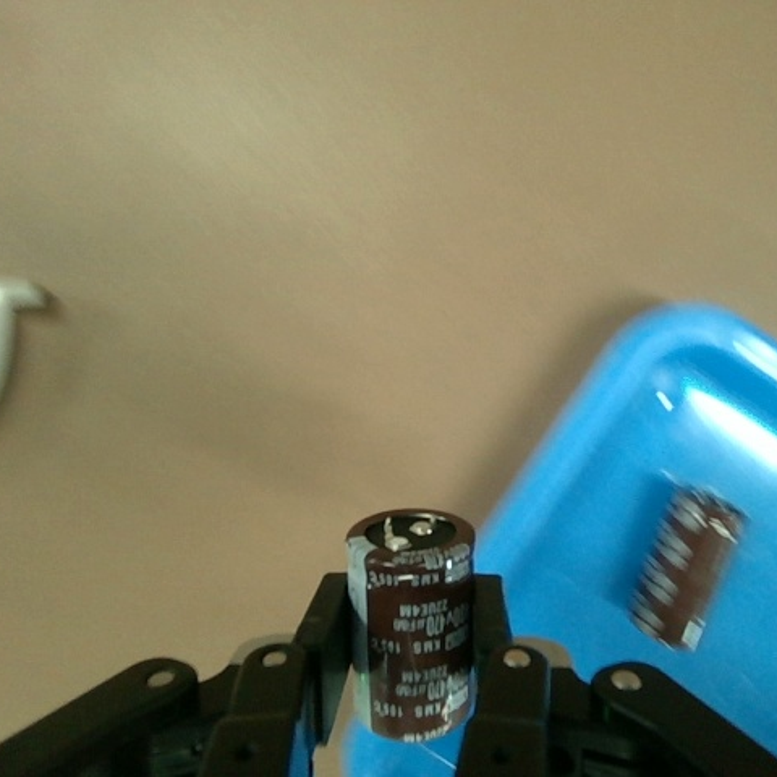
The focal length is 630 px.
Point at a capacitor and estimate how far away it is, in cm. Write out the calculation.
Location: (410, 557)
Endpoints: (410, 510), (410, 740)
Size in pixels = 740 - 510 = 230 px
Actual size ≈ 5.1 cm
Depth = focal length * actual size / size in pixels = 630 * 5.1 / 230 = 14.0 cm
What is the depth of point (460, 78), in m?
0.268
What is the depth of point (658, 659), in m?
0.286
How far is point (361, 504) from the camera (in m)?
0.291
